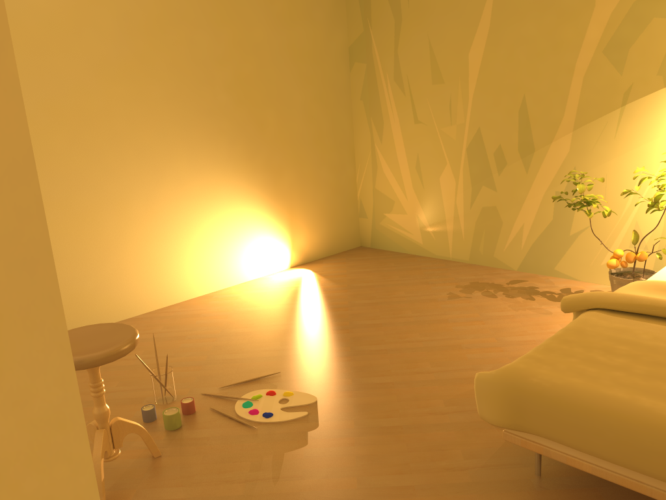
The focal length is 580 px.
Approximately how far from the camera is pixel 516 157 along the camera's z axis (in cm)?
417

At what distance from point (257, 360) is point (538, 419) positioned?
5.59 feet

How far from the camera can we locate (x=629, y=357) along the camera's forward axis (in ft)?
6.25

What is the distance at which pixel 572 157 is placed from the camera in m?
3.88

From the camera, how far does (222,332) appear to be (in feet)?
11.7

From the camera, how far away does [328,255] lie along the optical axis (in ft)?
17.1

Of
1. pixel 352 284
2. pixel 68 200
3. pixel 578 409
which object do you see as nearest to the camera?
pixel 578 409

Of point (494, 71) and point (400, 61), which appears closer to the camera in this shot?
point (494, 71)

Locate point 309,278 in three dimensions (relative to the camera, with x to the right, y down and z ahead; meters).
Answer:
(-0.18, 0.23, 4.56)

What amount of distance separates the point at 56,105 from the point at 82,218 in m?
0.70

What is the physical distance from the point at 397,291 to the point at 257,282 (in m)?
1.15

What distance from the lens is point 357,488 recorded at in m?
2.01

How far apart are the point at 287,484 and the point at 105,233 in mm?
2348

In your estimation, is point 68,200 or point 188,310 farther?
point 188,310

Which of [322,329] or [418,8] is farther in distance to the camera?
[418,8]

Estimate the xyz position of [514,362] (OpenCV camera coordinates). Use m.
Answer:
(0.61, 0.38, 1.93)

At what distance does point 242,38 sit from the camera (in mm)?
4306

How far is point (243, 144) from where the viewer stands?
4.43m

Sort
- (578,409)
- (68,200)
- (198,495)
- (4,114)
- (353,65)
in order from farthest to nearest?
(353,65)
(68,200)
(198,495)
(578,409)
(4,114)

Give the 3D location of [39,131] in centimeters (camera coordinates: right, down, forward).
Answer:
(-174, -70, 341)

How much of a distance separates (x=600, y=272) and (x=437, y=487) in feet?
8.21

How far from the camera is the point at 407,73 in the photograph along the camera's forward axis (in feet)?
15.4

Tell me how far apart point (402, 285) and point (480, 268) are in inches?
28.0
